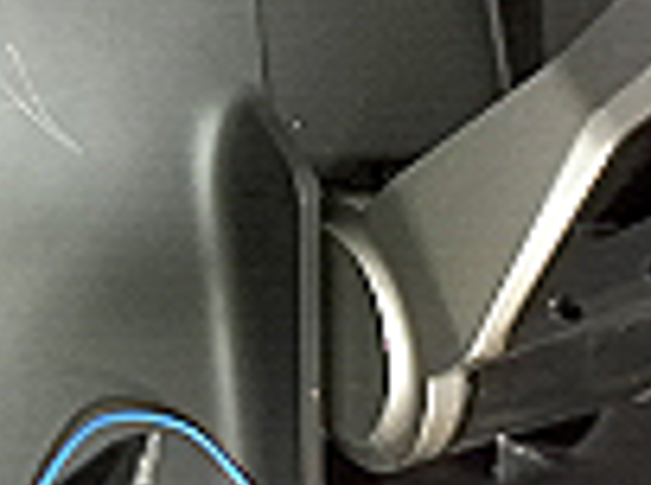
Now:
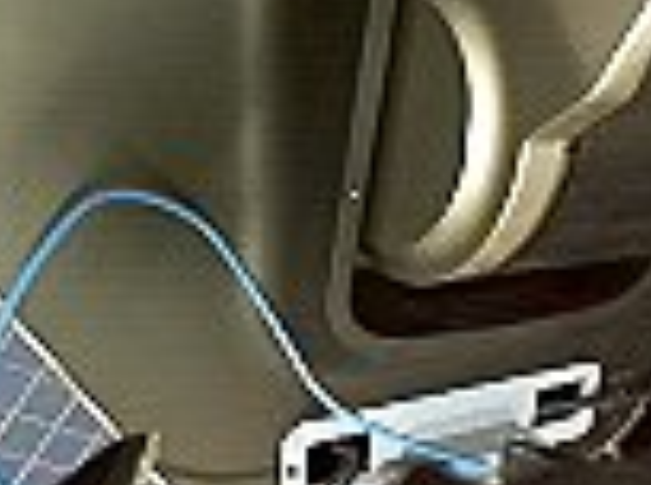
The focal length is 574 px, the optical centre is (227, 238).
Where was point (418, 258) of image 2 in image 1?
[371, 448]
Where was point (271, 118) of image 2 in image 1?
[237, 333]
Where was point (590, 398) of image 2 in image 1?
out of view
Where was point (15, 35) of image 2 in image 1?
[23, 299]
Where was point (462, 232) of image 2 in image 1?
[400, 432]
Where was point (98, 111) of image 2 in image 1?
[93, 348]
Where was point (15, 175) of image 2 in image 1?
[26, 410]
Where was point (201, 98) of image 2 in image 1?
[177, 325]
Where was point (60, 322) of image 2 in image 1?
out of view
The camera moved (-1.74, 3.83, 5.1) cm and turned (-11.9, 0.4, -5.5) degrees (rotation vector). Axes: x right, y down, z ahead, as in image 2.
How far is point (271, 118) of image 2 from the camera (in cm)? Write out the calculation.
Same point in image 1: (237, 333)
Lens distortion: small
Without the rotation = (237, 333) rotated by (11.9, -0.4, 5.5) degrees = (230, 213)
Disparity in y = 213 - 118 = 95 px
Pixels from centre = 213 - 238 = -25 px
Depth = (focal length · move down - pixels from centre · move ahead) / disparity = (574 · 3.83 - (-25) · 5.1) / 95 = (2198.42 - (-127.5)) / 95 = 2325.92 / 95 = 24.5 cm
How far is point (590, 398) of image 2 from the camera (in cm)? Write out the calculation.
Same point in image 1: out of view, so can't triangulate
Depth ≈ 36.2 cm
